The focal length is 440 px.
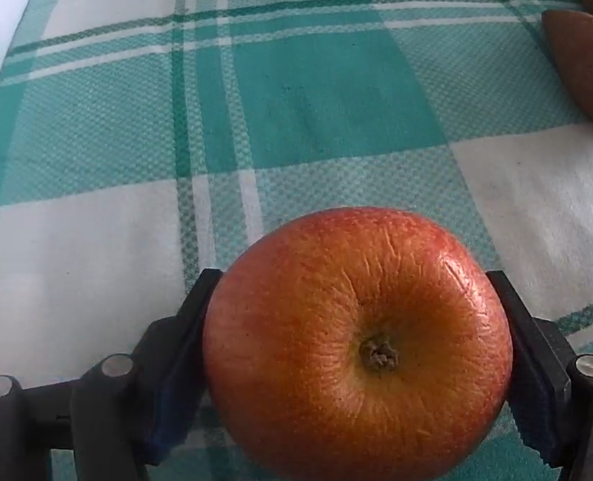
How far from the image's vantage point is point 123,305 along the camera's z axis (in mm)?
130

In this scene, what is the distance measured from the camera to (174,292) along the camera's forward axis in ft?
0.433

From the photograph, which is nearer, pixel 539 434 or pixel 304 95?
pixel 539 434

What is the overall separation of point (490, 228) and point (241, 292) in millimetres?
94

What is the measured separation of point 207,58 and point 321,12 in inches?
2.43

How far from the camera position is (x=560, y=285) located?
0.130m

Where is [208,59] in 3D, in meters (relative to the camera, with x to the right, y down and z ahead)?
(-0.039, -0.076, 0.177)

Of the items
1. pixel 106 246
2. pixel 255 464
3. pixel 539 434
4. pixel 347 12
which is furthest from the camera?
pixel 347 12

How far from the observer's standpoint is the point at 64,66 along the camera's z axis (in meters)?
0.177

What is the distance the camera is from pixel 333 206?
0.145 metres

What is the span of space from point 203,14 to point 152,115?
68 mm

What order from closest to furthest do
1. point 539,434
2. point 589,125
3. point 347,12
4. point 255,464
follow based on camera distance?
point 539,434
point 255,464
point 589,125
point 347,12

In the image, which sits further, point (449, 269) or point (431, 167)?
point (431, 167)

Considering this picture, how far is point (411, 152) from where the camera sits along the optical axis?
0.155m

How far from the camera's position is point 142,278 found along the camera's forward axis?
0.134m

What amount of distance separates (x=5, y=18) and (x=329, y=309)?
22.6 cm

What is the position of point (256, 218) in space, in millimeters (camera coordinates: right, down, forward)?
(-13, -7, 143)

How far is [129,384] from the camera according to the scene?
7.8 centimetres

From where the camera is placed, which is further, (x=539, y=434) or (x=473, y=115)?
(x=473, y=115)

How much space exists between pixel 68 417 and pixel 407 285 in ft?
0.243

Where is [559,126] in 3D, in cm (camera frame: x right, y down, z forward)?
(11.2, -4.6, 16.0)

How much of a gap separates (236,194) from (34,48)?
14.5cm

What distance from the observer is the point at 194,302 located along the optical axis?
10.6 centimetres
